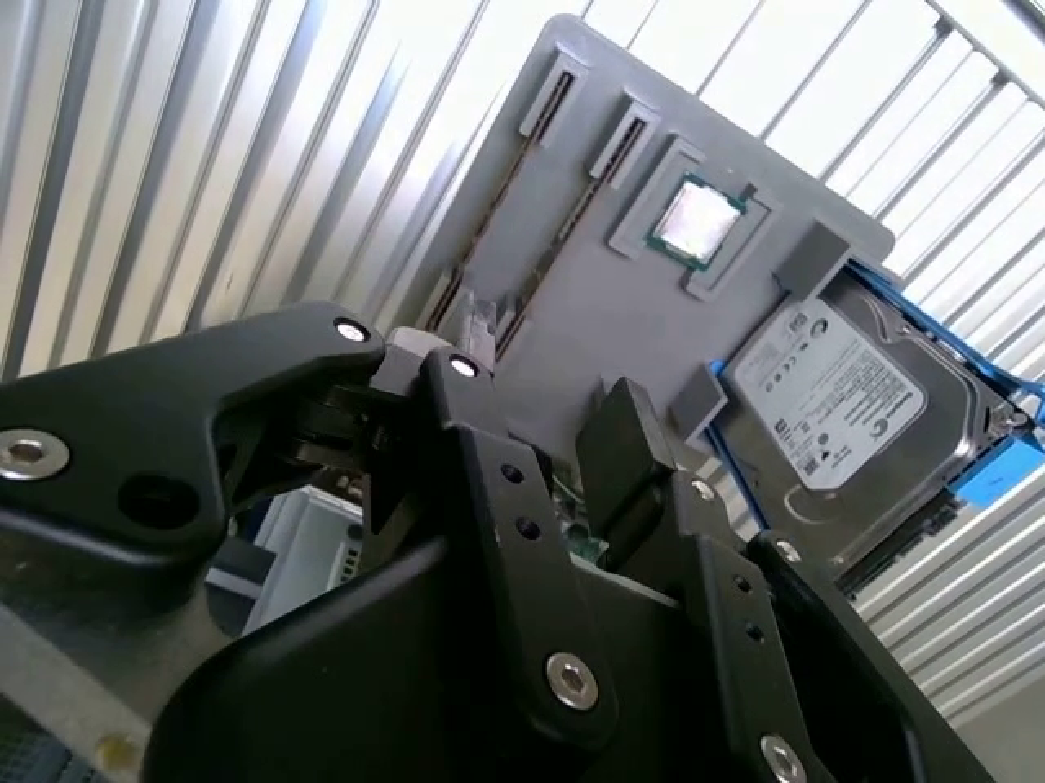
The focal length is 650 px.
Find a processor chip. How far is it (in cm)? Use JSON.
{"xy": [698, 219], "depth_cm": 30.7}
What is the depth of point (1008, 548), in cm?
45.0
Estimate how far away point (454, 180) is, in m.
0.31
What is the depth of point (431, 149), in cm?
30.6
